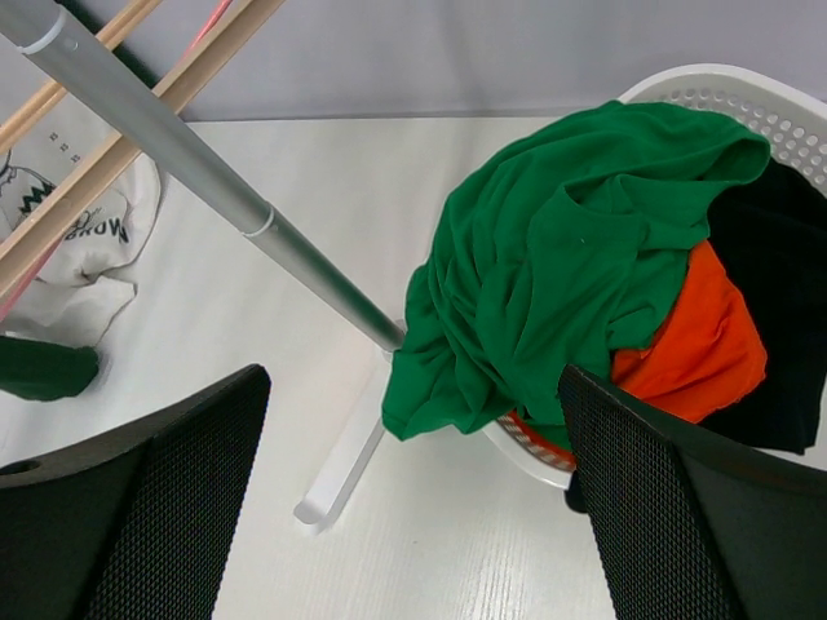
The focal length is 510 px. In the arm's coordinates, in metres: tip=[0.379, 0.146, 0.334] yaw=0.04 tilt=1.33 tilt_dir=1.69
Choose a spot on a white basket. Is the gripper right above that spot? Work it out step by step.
White basket: at (777, 110)
Spot straight below the gripper: (532, 483)
Offset right in the picture ~ 0.234 m
Offset up in the picture ~ 0.278 m
Picture right, in the arm's axes = (cos(yaw), sin(yaw)) = (cos(0.04), sin(0.04)) = (0.999, 0.040)
Picture up, in the arm's axes = (-sin(yaw), cos(yaw)) = (-0.040, 0.999)
Move = offset right * picture right + offset up * picture up = 0.234 * (0.999, 0.040) + 0.278 * (-0.040, 0.999) = (0.223, 0.287) m
Goal = tip + move = (0.379, 0.146) + (0.223, 0.287) = (0.602, 0.433) m
Distance to move = sqrt(0.223**2 + 0.287**2) = 0.363 m
Lined up (within 0.02 m)? 0.363 >= 0.02, so no
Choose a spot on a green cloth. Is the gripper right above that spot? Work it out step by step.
Green cloth: at (556, 268)
Spot straight below the gripper: (532, 483)
Offset right in the picture ~ 0.042 m
Offset up in the picture ~ 0.111 m
Picture right, in the arm's axes = (cos(yaw), sin(yaw)) = (cos(0.04), sin(0.04)) = (0.999, 0.040)
Picture up, in the arm's axes = (-sin(yaw), cos(yaw)) = (-0.040, 0.999)
Move = offset right * picture right + offset up * picture up = 0.042 * (0.999, 0.040) + 0.111 * (-0.040, 0.999) = (0.038, 0.113) m
Goal = tip + move = (0.379, 0.146) + (0.038, 0.113) = (0.417, 0.259) m
Distance to move = sqrt(0.038**2 + 0.113**2) = 0.119 m
Lined up (within 0.02 m)? 0.119 >= 0.02, so no
